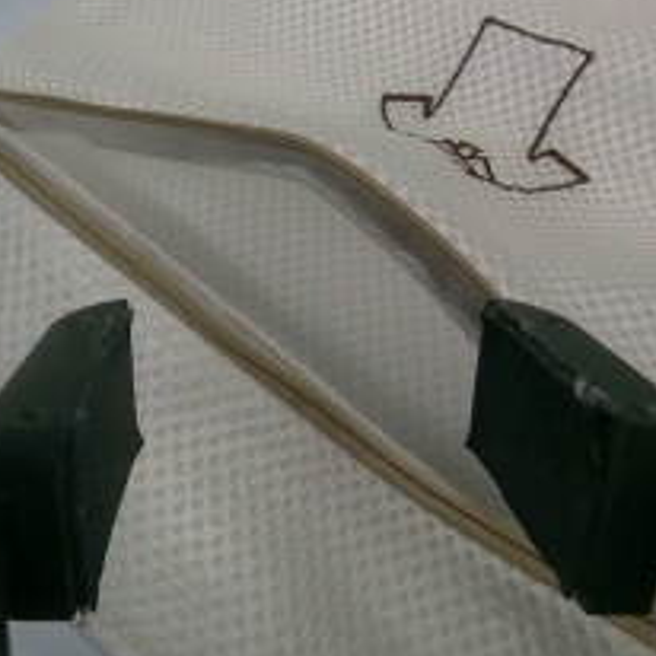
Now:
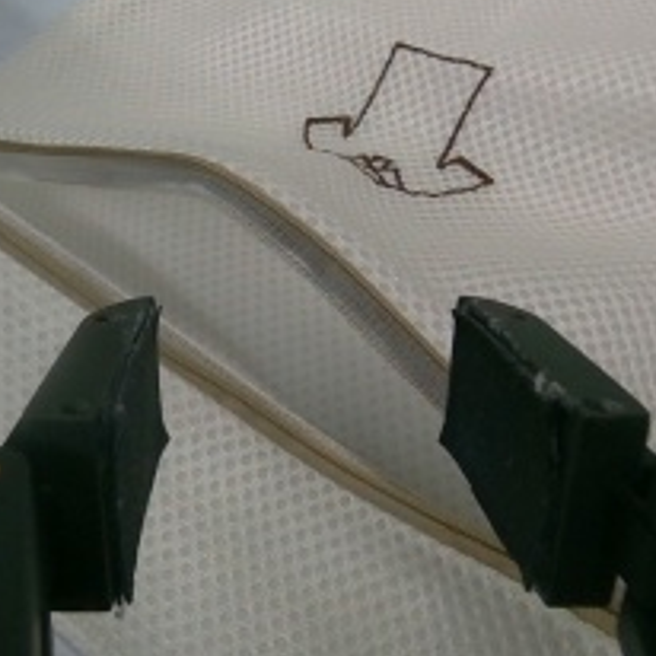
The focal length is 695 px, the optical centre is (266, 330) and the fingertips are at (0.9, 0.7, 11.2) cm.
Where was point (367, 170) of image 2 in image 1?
[455, 157]
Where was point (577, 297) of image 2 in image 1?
out of view
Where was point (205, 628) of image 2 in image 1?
[237, 628]
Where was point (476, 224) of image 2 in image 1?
[572, 225]
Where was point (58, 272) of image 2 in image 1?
[117, 247]
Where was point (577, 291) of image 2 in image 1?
out of view
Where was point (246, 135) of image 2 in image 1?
[318, 108]
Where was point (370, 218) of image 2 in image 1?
[460, 209]
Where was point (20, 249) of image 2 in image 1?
[76, 220]
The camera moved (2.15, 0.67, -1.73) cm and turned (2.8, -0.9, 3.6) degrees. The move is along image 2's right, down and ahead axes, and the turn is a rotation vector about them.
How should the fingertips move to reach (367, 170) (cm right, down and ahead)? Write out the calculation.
In image 1: (455, 157)
Lens distortion: small
Without the rotation = (455, 157) rotated by (-2.8, 0.9, -3.6) degrees = (454, 180)
Shift in x = 454 − 367 = 87 px
Pixels from centre = 454 − 266 = 188 px
Depth = (focal length × move right − pixels from centre × move ahead) ÷ shift = (695 × 2.15 − 188 × (-1.73)) ÷ 87 = (1494.25 − (-325.24)) ÷ 87 = 1819.49 ÷ 87 = 20.9 cm
Right of the camera = (x − centre x) × depth ÷ focal length = (367 − 266) × 20.9 ÷ 695 = 3.0 cm
Down from the camera = (y − centre y) × depth ÷ focal length = (170 − 330) × 20.9 ÷ 695 = -4.8 cm
Offset = (right, down, depth) − fingertips = (3.0, -4.8, 20.9) − (0.9, 0.7, 11.2) = (2.1, -5.5, 9.7) cm
Between the fingers? no
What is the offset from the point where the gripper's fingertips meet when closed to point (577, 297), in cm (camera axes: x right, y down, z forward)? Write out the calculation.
In image 1: out of view, so can't triangulate
Depth ≈ 16.8 cm
Right of the camera = (x − centre x) × depth ÷ focal length = (577 − 266) × 16.8 ÷ 695 = 7.5 cm
Down from the camera = (y − centre y) × depth ÷ focal length = (297 − 330) × 16.8 ÷ 695 = -0.8 cm
Offset = (right, down, depth) − fingertips = (7.5, -0.8, 16.8) − (0.9, 0.7, 11.2) = (6.6, -1.5, 5.6) cm
Between the fingers? no
